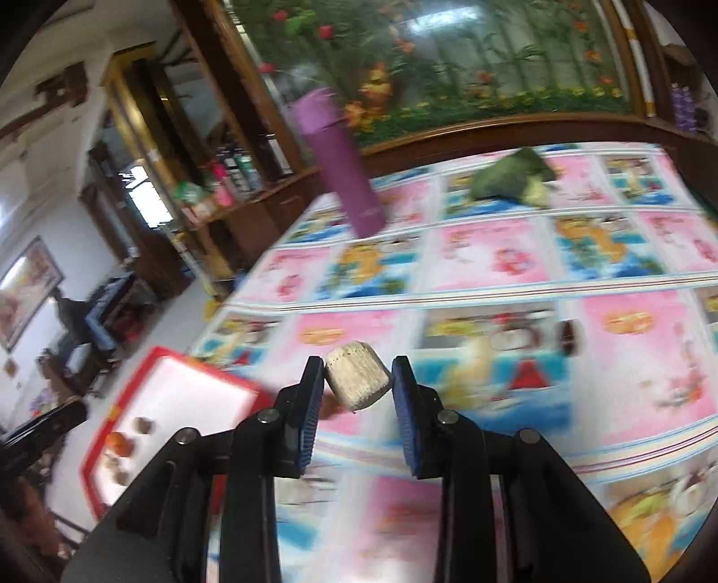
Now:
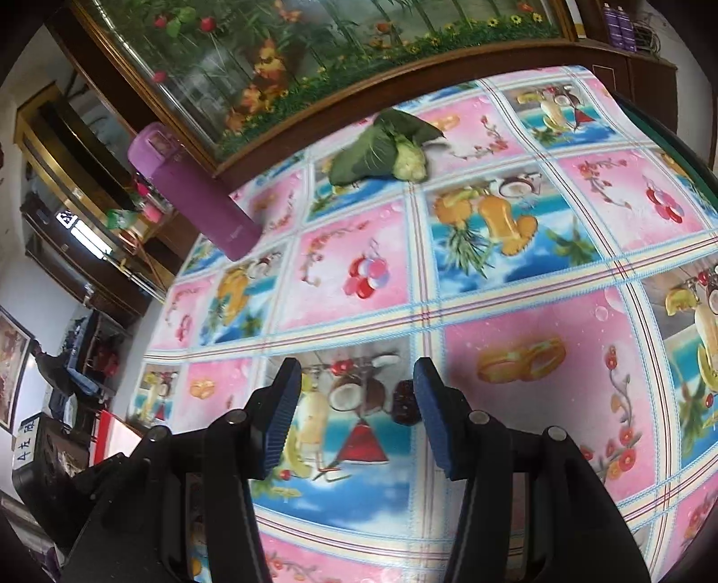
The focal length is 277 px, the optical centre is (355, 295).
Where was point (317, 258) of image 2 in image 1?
[461, 245]
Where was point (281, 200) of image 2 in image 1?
[404, 200]
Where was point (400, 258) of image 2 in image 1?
[538, 253]
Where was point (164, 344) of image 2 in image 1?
[258, 297]
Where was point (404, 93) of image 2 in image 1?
[494, 143]
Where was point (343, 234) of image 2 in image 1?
[483, 232]
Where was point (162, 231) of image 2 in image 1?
[230, 216]
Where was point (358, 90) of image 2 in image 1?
[454, 132]
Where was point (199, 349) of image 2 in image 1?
[318, 302]
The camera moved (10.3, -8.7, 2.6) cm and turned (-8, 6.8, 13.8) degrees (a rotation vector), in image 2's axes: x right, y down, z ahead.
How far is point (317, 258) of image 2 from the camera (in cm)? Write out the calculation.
Match in image 1: (461, 245)
Lens distortion: too large to triangulate
Depth by eye ≈ 27.4 cm
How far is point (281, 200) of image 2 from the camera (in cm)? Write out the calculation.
Match in image 1: (404, 200)
Lens distortion: too large to triangulate
Depth by eye ≈ 40.0 cm
